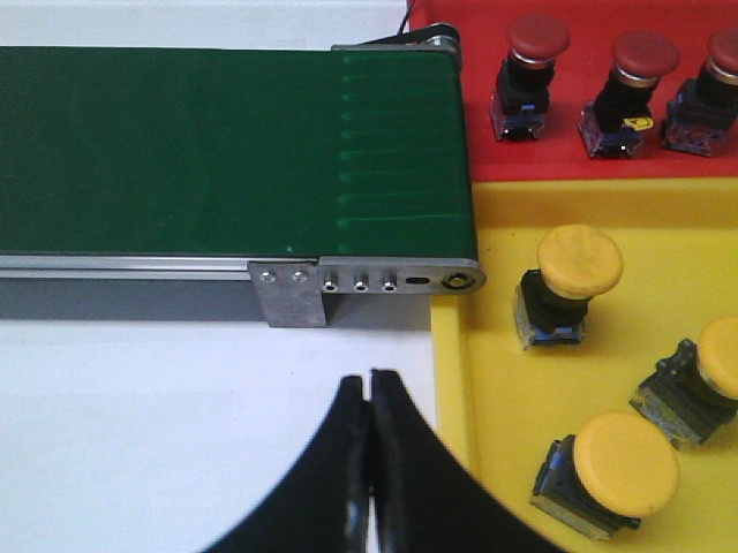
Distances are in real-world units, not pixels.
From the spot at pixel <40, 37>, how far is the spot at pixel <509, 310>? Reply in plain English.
I'd say 17.2 inches.

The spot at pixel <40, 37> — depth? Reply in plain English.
Looks like 18.6 inches.

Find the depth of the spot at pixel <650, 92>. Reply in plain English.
Roughly 13.6 inches from the viewpoint.

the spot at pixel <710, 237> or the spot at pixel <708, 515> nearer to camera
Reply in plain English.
I'd say the spot at pixel <708, 515>.

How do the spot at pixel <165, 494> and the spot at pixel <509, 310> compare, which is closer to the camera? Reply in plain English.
The spot at pixel <165, 494>.

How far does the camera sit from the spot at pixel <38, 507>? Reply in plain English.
Close to 11.0 inches.

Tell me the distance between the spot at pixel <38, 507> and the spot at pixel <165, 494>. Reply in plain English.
Around 2.4 inches, point to point.

